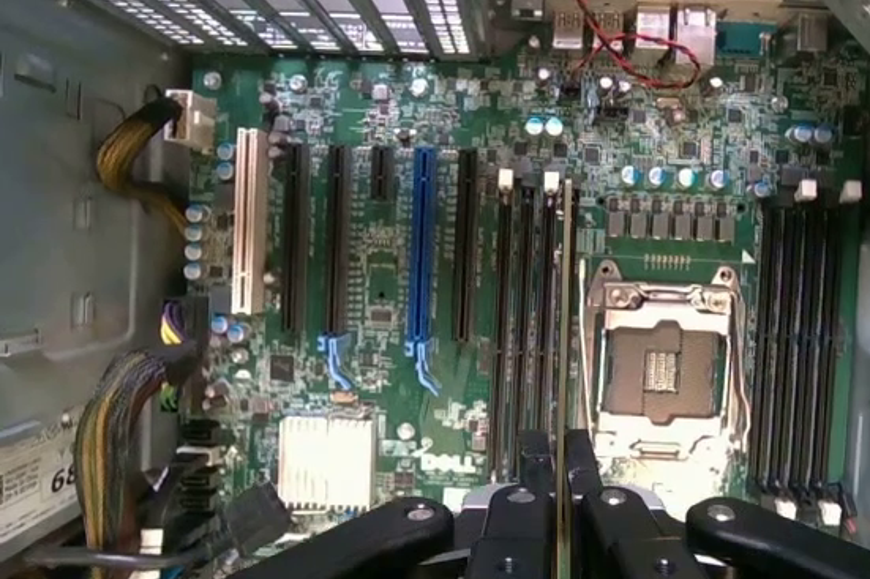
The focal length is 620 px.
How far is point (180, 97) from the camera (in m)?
0.27
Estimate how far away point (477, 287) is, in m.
0.30
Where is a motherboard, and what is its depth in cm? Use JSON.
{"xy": [447, 257], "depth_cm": 29.6}
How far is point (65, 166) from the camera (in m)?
0.23
